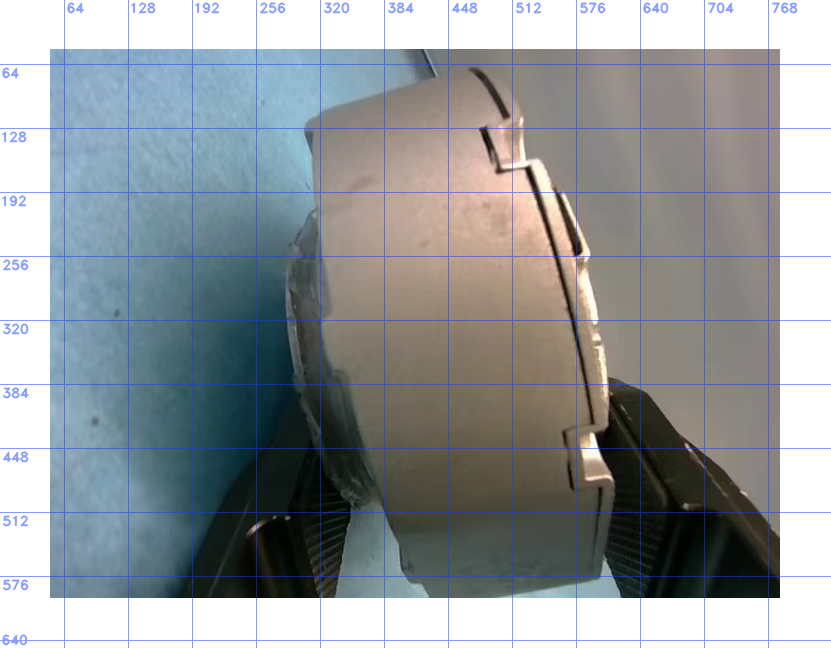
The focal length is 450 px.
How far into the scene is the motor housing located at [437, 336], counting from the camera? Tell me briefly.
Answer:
About 5.8 centimetres.
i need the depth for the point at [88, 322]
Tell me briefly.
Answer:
I'd say 6.8 centimetres.
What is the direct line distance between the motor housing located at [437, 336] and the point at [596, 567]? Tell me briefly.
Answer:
I get 5.2 centimetres.
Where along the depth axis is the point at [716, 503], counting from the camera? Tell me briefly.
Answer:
6.0 centimetres, roughly.
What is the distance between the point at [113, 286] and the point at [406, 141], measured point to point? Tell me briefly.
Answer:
Around 5.3 centimetres.
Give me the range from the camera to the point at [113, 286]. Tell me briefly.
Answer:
About 7.3 centimetres from the camera.
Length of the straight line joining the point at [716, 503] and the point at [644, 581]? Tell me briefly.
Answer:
Looks like 1.9 centimetres.
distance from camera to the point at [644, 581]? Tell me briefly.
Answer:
Maybe 6.9 centimetres.
